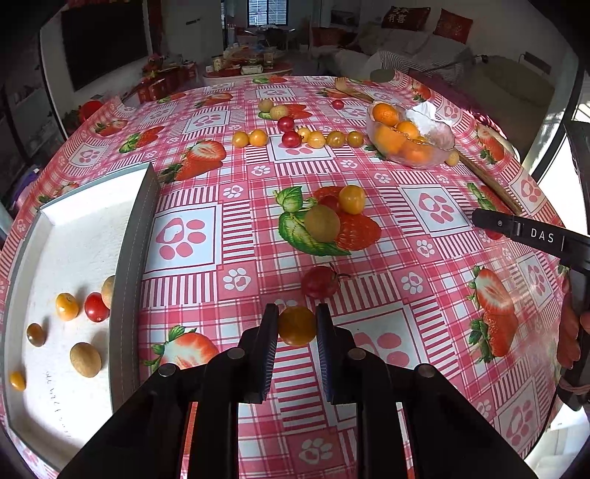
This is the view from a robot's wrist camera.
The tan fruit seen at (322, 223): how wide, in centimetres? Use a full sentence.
The true width of the tan fruit seen at (322, 223) is 2.8 cm.

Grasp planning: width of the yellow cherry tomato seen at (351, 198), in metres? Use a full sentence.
The estimated width of the yellow cherry tomato seen at (351, 198) is 0.023 m.

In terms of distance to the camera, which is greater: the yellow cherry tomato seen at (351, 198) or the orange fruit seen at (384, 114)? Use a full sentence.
Of the yellow cherry tomato seen at (351, 198) and the orange fruit seen at (384, 114), the more remote from the camera is the orange fruit.

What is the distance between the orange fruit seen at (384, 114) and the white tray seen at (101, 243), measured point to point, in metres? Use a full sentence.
The distance of the orange fruit seen at (384, 114) from the white tray seen at (101, 243) is about 0.352 m.

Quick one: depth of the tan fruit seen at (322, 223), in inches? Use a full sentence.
In camera coordinates, the tan fruit seen at (322, 223) has a depth of 6.3 in.

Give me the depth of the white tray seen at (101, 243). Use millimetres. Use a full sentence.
From the lens, the white tray seen at (101, 243) is about 162 mm away.

